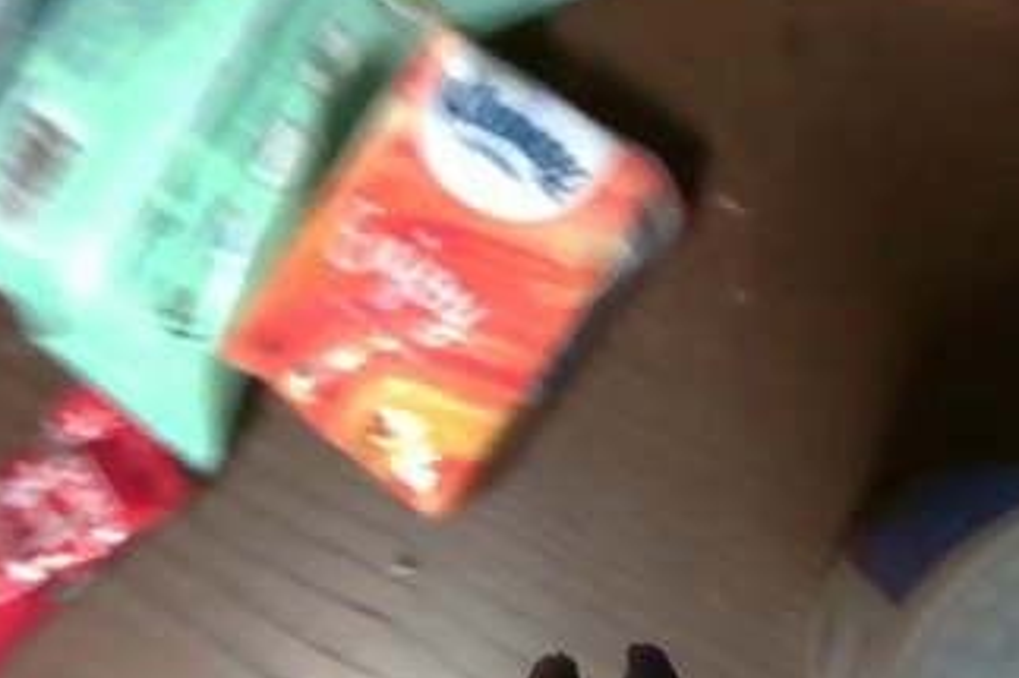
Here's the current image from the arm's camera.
**What's the minimum gripper opening that fits around the orange printed packet?**
7.2cm

